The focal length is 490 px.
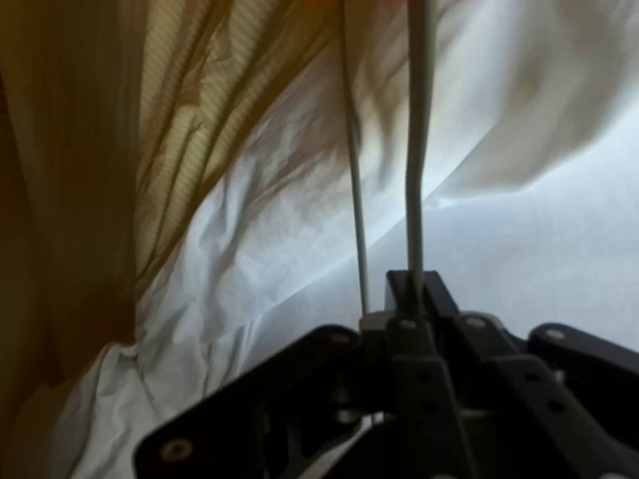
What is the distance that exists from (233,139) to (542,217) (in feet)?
0.876

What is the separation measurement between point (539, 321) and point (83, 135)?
0.930 metres

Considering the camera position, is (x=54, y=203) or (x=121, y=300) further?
(x=54, y=203)

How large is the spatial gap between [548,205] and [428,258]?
0.289 feet

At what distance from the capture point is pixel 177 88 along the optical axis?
0.532m

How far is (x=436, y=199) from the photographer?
29.6 cm

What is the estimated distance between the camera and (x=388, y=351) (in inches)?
4.62

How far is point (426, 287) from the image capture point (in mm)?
152

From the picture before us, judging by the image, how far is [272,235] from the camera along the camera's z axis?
0.389m

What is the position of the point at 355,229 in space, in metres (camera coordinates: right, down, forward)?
(0.025, -0.007, 0.340)

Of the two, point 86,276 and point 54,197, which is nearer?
point 86,276

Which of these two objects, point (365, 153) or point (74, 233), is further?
point (74, 233)

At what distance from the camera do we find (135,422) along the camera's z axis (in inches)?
26.08

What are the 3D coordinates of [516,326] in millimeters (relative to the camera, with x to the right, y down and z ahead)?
(112, 49, 276)

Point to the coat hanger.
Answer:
(417, 167)

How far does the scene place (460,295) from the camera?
30.5cm

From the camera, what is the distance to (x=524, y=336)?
0.272 m

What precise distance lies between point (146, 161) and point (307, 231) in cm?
31.5
